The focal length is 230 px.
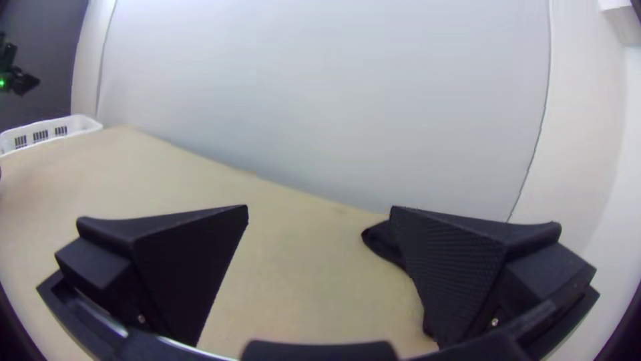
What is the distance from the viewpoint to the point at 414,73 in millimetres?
528

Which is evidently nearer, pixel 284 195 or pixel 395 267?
pixel 395 267

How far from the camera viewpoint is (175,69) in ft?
2.028

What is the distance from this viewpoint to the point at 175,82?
24.69 inches

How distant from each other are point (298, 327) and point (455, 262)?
0.245 metres

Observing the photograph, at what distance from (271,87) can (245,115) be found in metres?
0.109

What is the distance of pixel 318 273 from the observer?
12.50 inches

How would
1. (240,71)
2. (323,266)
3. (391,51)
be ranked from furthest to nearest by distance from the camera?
1. (240,71)
2. (391,51)
3. (323,266)

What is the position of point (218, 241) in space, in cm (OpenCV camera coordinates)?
(-3.9, 3.3, 7.6)

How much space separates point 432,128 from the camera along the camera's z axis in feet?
1.806

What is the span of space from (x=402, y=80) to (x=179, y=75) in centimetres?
68.2

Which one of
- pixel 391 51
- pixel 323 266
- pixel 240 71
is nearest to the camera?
pixel 323 266

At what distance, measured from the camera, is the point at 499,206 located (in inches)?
22.19

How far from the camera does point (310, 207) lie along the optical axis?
1.709 feet

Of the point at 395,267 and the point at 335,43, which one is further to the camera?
the point at 335,43

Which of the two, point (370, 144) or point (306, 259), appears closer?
point (306, 259)

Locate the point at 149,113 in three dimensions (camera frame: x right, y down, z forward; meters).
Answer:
(-0.632, -0.145, 0.665)

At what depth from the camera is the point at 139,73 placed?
64.2cm

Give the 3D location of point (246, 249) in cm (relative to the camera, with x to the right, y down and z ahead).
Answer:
(-11.9, 15.3, 33.2)

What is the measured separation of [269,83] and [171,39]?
43.2 cm

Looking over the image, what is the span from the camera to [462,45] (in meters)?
0.488

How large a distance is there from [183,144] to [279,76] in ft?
1.302

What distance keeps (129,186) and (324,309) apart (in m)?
0.457
